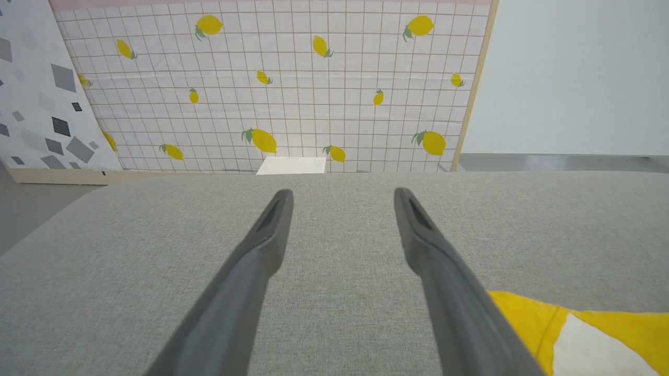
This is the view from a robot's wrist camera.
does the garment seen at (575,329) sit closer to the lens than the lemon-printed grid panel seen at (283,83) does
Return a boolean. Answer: True
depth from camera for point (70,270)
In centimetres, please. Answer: The depth is 24.7 cm.
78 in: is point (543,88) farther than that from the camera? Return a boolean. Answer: False
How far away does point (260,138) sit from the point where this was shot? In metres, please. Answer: That's 0.897 m.
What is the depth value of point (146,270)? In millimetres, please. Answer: Depth: 242 mm.
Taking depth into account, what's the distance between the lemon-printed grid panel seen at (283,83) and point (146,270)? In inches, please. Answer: Just about 26.5 in.
